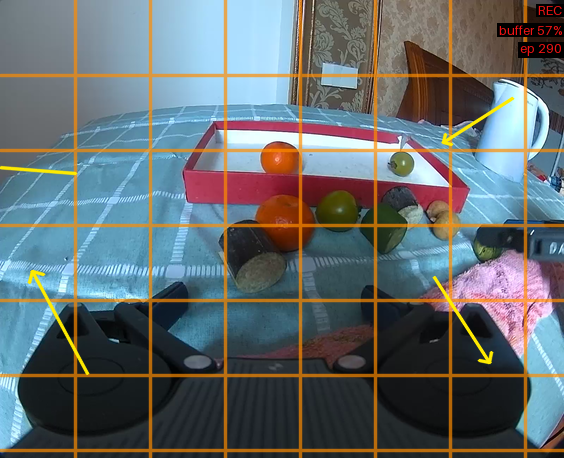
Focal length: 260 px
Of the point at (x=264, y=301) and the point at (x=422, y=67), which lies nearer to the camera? point at (x=264, y=301)
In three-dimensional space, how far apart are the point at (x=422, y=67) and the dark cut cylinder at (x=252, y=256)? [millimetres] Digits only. 1314
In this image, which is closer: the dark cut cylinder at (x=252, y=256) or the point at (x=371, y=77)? dark cut cylinder at (x=252, y=256)
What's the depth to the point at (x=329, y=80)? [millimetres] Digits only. 863
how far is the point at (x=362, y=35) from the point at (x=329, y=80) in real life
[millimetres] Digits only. 262
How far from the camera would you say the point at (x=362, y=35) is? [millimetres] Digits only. 799
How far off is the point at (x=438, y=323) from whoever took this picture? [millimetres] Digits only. 81
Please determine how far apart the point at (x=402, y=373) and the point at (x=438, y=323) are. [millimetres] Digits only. 42
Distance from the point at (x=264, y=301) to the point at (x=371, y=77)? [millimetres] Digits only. 1090
